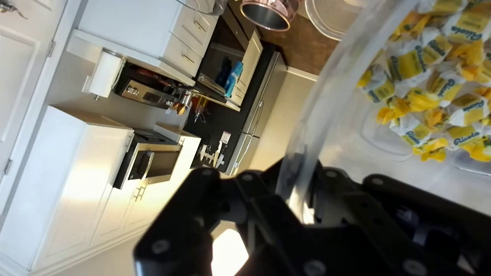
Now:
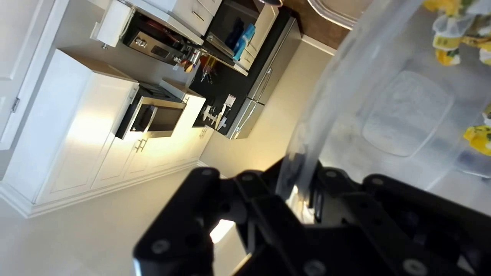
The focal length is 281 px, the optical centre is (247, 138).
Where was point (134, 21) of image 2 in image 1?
[125, 71]
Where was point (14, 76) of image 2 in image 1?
[6, 137]
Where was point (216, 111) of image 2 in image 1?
[212, 149]
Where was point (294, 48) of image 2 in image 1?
[281, 79]
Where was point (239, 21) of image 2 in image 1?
[226, 60]
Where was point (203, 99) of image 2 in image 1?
[198, 139]
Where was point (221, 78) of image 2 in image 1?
[214, 116]
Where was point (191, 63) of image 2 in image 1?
[184, 105]
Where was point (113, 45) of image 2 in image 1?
[106, 96]
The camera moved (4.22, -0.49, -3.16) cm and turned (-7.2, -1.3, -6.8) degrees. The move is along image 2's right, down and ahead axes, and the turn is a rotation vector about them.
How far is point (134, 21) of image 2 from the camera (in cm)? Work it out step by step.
Same point in image 1: (125, 71)
Lens distortion: small
Corrected for the turn = (125, 71) rotated by (7.2, 1.3, 6.8) degrees = (139, 19)
Parallax in x = 139 - 134 = 5 px, too small to triangulate
Estimated depth: about 196.3 cm
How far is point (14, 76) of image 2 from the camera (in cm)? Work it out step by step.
Same point in image 1: (6, 137)
Lens distortion: small
Corrected for the turn = (6, 137) rotated by (7.2, 1.3, 6.8) degrees = (17, 74)
Parallax in x = 17 - 14 = 3 px, too small to triangulate
Estimated depth: about 157.3 cm
